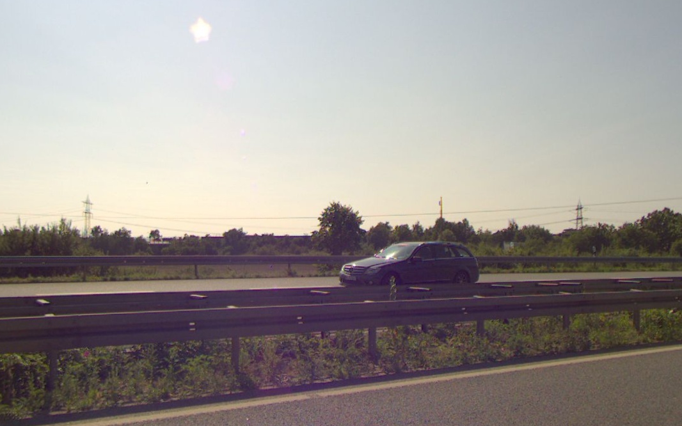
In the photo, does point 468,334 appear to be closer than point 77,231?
Yes

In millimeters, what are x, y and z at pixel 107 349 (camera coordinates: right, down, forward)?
(-2658, 1491, 6877)

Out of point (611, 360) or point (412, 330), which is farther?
point (412, 330)

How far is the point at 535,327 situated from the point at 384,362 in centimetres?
345

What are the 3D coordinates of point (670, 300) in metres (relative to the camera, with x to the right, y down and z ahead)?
(5.93, 1.55, 12.23)

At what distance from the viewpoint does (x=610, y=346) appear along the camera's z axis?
9.36m

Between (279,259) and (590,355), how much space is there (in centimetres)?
1726

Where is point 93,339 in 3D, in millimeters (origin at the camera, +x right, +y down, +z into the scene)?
(-2358, 1160, 5719)

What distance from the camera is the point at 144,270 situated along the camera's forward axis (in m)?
21.1

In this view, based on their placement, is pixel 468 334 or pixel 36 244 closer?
pixel 468 334

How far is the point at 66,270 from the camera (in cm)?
1959

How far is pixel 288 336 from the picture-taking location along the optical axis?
8.24 meters

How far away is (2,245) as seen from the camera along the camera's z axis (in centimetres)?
2054

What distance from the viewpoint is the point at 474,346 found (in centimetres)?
865

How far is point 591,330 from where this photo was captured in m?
10.7

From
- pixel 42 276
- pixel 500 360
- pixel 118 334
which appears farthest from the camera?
pixel 42 276

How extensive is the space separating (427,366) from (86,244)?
63.5 feet

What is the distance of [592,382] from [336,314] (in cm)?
277

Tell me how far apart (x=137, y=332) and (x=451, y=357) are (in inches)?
156

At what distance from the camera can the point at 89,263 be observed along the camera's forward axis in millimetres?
22789

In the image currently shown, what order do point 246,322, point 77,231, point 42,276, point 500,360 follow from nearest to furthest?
point 246,322 → point 500,360 → point 42,276 → point 77,231

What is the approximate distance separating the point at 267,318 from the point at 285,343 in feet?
4.04

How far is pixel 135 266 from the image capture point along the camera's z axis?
23826 mm
